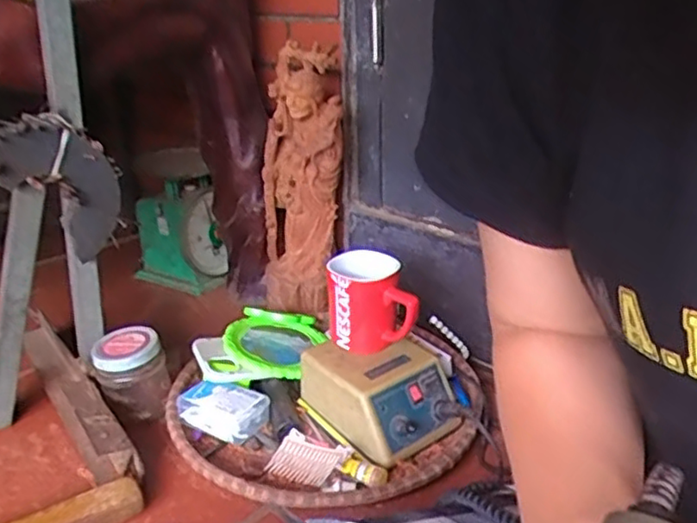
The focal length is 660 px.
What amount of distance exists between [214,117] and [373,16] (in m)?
0.257

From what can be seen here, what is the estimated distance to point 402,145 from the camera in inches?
32.36

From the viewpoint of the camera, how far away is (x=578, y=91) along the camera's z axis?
0.227 meters

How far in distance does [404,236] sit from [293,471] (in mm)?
339

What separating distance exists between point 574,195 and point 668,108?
5.1cm

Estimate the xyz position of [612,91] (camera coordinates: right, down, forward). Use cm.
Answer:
(8.6, -5.6, 21.6)

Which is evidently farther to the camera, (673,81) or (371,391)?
(371,391)

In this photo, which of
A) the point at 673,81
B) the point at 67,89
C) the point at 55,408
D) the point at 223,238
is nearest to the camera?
the point at 673,81

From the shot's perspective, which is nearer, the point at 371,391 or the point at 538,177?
the point at 538,177

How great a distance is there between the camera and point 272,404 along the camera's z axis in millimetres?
705

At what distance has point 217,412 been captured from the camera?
2.214ft

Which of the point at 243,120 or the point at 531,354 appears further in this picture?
the point at 243,120

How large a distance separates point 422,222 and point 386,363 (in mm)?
226

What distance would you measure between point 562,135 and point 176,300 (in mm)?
810

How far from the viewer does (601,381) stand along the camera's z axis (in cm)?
33.3

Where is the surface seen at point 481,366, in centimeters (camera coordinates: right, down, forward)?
(16.0, 12.6, 79.4)

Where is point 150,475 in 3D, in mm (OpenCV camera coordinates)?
(-193, 208, 643)

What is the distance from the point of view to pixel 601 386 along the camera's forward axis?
1.086 ft

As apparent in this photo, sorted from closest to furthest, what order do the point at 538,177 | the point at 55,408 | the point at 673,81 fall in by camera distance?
1. the point at 673,81
2. the point at 538,177
3. the point at 55,408

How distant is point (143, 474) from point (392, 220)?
0.432 m

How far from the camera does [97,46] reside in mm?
666

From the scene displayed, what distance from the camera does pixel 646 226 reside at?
218 mm

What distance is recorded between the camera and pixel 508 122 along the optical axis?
0.263 metres
